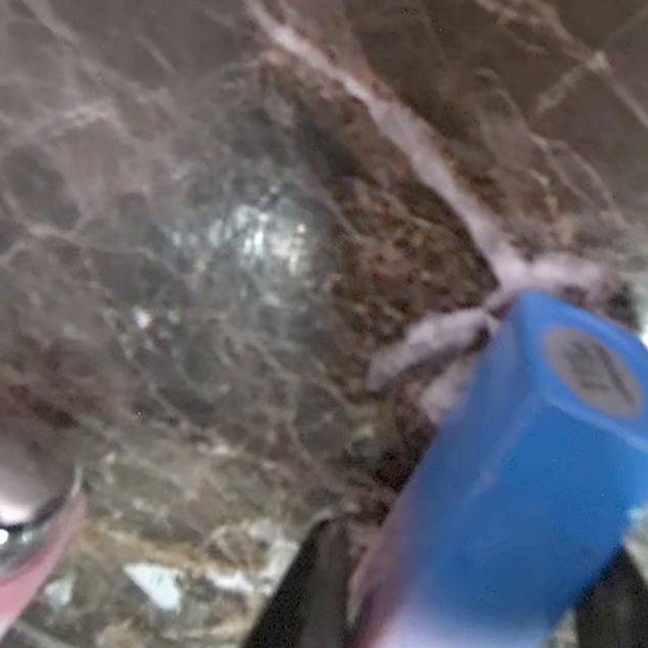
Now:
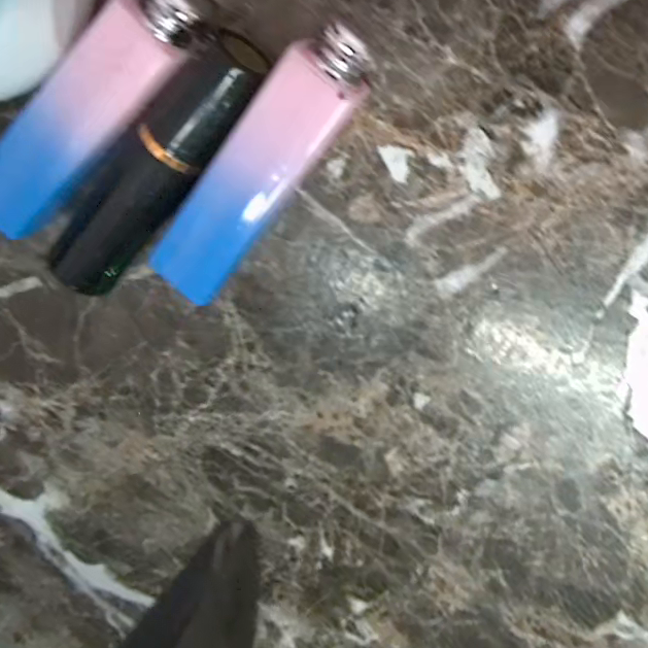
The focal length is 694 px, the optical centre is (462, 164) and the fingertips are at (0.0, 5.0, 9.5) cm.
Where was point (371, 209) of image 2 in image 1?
[131, 640]
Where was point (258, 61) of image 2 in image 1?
out of view
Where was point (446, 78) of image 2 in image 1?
[219, 475]
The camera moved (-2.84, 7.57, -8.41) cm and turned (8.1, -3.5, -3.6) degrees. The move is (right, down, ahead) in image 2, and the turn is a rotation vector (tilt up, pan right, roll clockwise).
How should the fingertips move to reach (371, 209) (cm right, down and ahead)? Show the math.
Same point in image 1: (131, 640)
Lens distortion: small
With the camera's turn undone = (131, 640) rotated by (-8.1, 3.5, 3.6) degrees = (113, 759)
Disparity in y = 759 - 209 = 550 px
Pixels from centre = 759 - 164 = 595 px
Depth = (focal length × move down - pixels from centre × move ahead) / disparity = (694 × 7.57 - 595 × (-8.41)) / 550 = (5253.58 - (-5003.95)) / 550 = 10257.53 / 550 = 18.7 cm
Right of the camera = (x - centre x) × depth / focal length = (371 - 462) × 18.7 / 694 = -2.5 cm
Down from the camera = (y - centre y) × depth / focal length = (209 - 164) × 18.7 / 694 = 1.2 cm
From the fingertips = (right, down, depth) - fingertips = (-2.5, 1.2, 18.7) - (0.0, 5.0, 9.5) = (-2.5, -3.8, 9.2) cm
Would closing now pinch that exact spot? no
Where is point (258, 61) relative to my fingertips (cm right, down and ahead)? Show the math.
Same point in image 1: out of view, so can't triangulate
Depth ≈ 17.7 cm
Right of the camera = (x - centre x) × depth / focal length = (258 - 462) × 17.7 / 694 = -5.2 cm
Down from the camera = (y - centre y) × depth / focal length = (61 - 164) × 17.7 / 694 = -2.6 cm
From the fingertips = (right, down, depth) - fingertips = (-5.2, -2.6, 17.7) - (0.0, 5.0, 9.5) = (-5.2, -7.6, 8.2) cm
Would closing now pinch that exact spot? no
